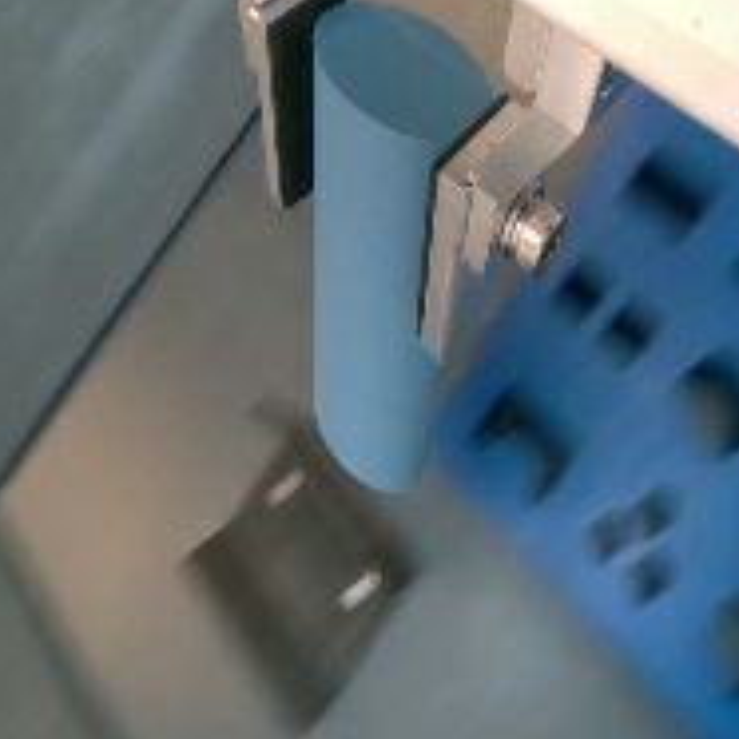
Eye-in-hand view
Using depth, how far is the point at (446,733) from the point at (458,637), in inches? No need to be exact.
2 inches
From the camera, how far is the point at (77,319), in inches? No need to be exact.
Estimated at 19 inches.
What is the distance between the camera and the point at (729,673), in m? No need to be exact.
The point at (729,673) sits about 0.34 meters away.
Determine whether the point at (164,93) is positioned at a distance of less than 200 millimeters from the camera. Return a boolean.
false
